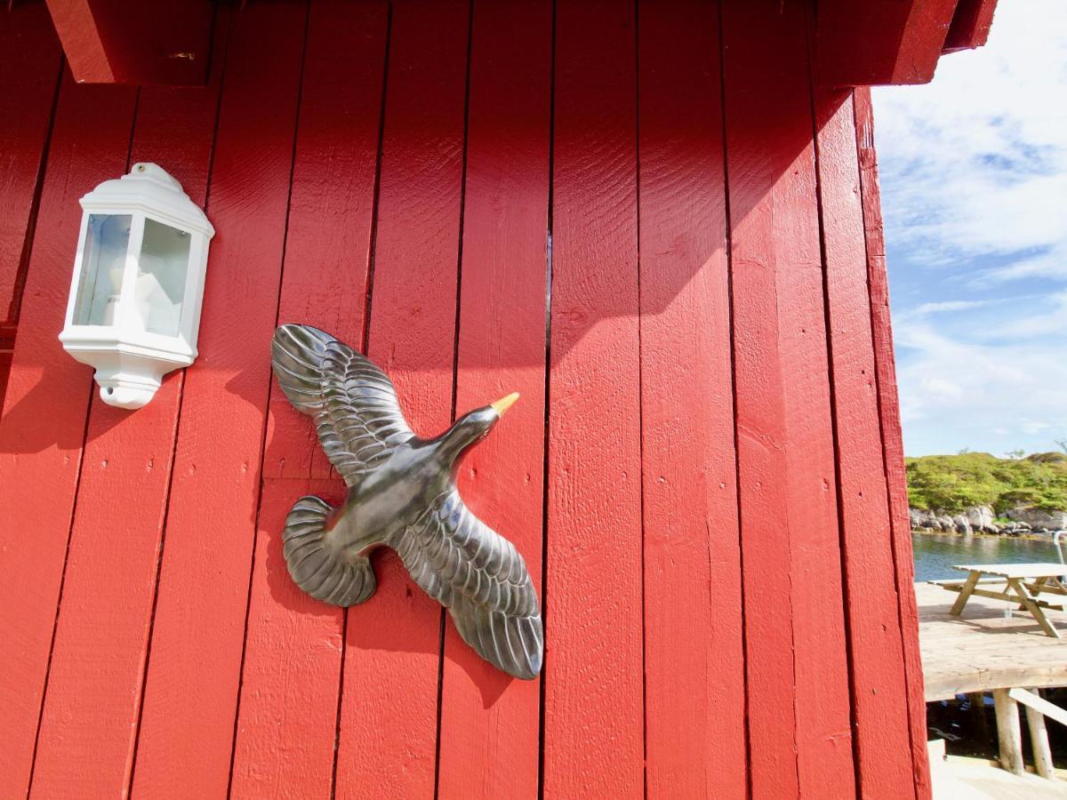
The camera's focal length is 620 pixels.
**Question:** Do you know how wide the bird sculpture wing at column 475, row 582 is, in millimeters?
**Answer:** 120 millimeters

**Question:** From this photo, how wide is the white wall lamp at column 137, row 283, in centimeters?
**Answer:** 18 centimeters

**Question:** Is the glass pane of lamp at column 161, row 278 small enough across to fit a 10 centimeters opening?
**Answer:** Yes

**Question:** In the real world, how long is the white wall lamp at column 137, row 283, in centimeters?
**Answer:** 34 centimeters

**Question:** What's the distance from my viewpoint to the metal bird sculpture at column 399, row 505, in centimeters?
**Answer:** 82 centimeters

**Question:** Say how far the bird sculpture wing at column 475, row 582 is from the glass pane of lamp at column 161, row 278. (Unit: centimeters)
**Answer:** 63 centimeters

